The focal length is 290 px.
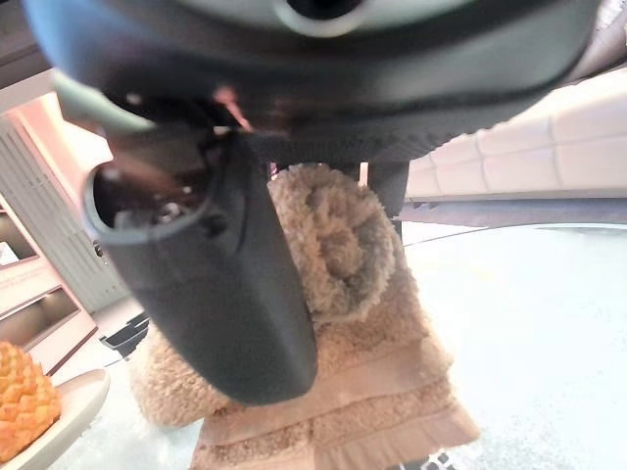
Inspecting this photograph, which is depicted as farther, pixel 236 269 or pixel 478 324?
pixel 478 324

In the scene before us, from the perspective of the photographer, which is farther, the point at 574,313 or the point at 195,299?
the point at 574,313

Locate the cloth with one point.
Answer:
(353, 293)

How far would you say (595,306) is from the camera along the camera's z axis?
22.6 cm

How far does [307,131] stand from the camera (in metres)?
0.062

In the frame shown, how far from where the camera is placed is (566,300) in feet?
0.807

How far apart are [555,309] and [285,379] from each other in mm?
256

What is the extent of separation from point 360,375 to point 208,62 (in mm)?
98

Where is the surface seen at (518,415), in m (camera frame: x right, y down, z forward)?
(0.124, 0.104, 0.178)

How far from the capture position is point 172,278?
5.6 centimetres

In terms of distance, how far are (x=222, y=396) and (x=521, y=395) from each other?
196mm

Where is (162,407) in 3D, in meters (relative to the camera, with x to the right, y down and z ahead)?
(-0.047, 0.052, 0.093)

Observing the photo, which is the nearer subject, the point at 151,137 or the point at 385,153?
the point at 151,137

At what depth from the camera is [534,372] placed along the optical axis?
19.8 centimetres

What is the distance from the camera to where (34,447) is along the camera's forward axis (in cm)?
30.0

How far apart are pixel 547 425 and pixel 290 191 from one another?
0.655 ft

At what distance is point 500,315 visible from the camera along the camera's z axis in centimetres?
26.5

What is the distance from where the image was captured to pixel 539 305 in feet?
0.828
